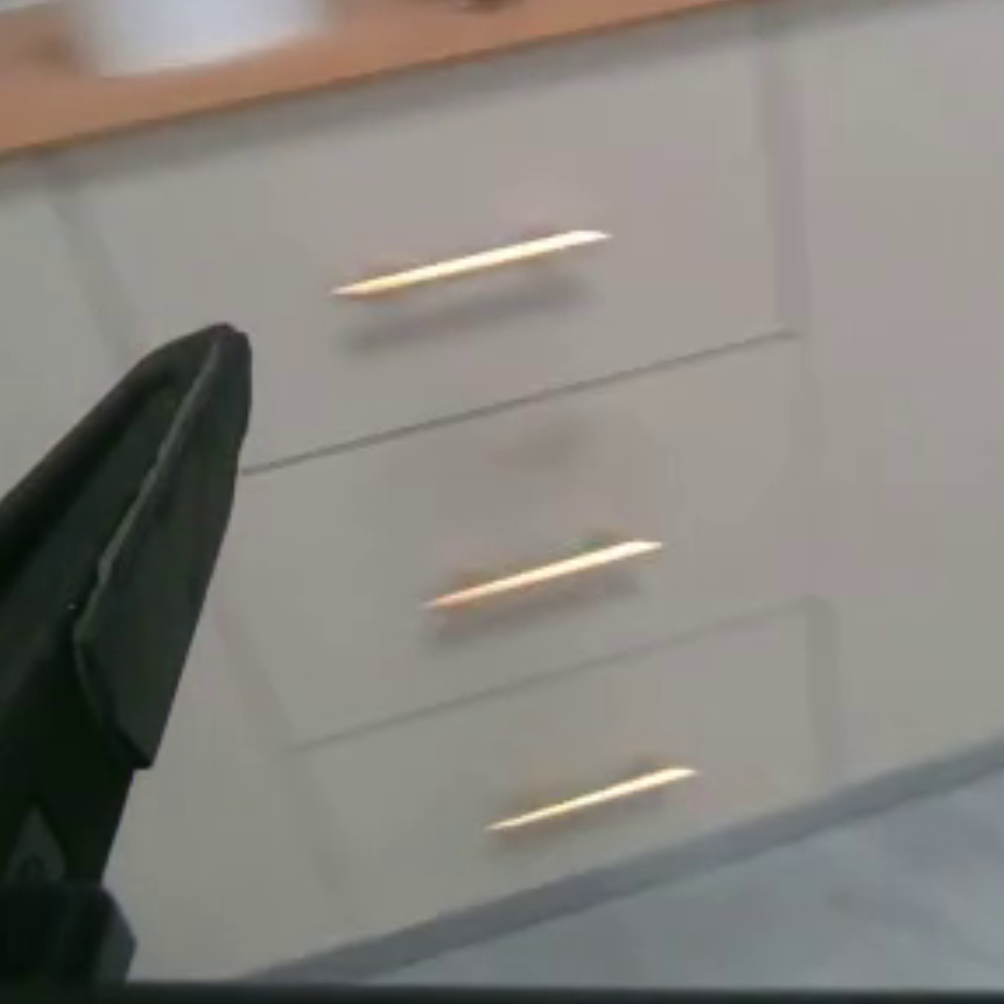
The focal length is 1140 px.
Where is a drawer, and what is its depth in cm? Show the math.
Pixel: (571, 152)
Edges: (133, 314), (763, 180)
Size in the image = sqrt((763 - 133)^2 + (314 - 180)^2) = 644 px
Real size ≈ 37.3 cm
Distance from the camera = focal length * real size / size in the image = 1140 * 37.3 / 644 = 66.0 cm
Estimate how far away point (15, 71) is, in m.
0.665
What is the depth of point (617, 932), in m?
0.978
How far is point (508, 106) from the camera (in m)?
0.632
